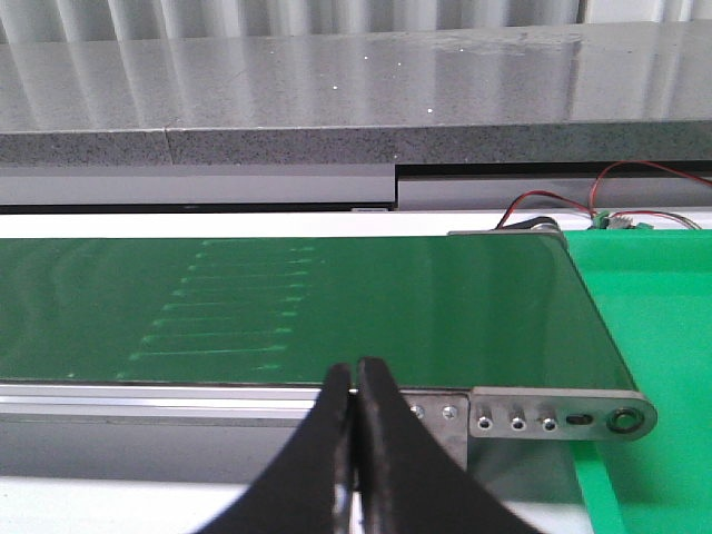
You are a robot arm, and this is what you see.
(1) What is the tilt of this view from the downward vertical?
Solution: 58°.
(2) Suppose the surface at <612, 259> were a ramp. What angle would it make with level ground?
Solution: 73°.
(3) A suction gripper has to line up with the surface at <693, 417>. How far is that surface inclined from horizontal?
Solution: 2°.
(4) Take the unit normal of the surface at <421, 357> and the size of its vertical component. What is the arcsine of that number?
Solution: 90°.
